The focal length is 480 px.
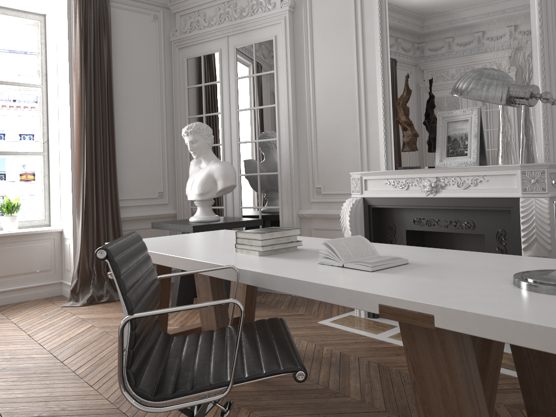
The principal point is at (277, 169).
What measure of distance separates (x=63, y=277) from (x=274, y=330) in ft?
13.0

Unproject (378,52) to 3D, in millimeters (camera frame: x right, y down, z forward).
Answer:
(860, -1001, 4122)

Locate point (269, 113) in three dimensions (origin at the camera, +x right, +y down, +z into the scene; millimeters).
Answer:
(-83, -556, 4740)

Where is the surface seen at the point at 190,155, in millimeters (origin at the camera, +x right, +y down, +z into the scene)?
(-973, -161, 5323)

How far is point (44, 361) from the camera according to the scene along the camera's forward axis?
3.05 m

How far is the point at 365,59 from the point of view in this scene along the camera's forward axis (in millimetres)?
4249

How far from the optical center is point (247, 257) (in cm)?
219

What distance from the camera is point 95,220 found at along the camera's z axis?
478cm

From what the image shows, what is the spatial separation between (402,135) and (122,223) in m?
3.01

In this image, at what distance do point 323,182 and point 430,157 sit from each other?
3.53 ft

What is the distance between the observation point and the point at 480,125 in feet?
11.3

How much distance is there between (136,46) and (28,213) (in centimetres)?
395

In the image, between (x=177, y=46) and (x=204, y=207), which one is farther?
(x=177, y=46)

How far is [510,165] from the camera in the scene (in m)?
2.90

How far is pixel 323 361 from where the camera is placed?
2.88 meters

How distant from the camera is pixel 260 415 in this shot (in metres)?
2.24

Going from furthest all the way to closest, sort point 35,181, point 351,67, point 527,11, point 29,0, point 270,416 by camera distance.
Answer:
point 35,181 > point 29,0 > point 351,67 > point 527,11 > point 270,416

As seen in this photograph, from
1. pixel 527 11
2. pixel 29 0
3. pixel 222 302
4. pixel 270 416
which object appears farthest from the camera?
pixel 29 0

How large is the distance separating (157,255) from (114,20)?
3538 mm

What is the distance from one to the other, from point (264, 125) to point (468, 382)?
367cm

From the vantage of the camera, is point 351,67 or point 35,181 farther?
point 35,181

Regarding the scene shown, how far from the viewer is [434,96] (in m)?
3.72

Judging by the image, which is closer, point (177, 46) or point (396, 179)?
point (396, 179)
